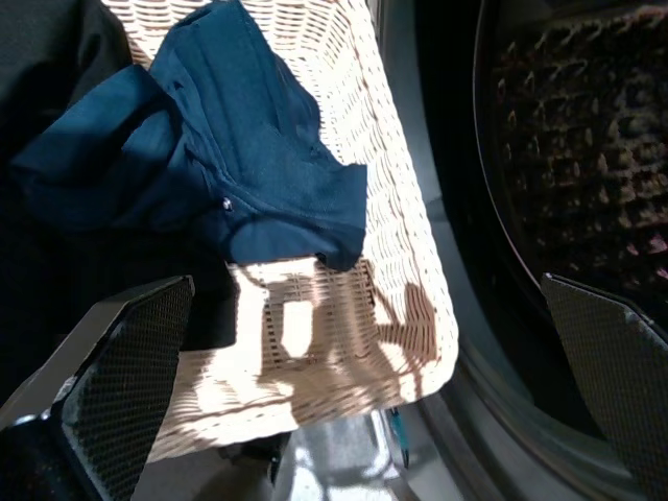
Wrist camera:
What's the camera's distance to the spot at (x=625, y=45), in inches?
The depth is 17.8 in.
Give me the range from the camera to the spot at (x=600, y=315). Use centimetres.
Close to 8.3 cm.
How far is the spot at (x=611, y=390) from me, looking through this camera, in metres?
About 0.082 m.
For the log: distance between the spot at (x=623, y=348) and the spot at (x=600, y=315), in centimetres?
I get 0.8 cm.
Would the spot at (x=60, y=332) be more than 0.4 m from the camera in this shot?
no
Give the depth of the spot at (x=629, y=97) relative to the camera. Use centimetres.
The depth is 46.8 cm.
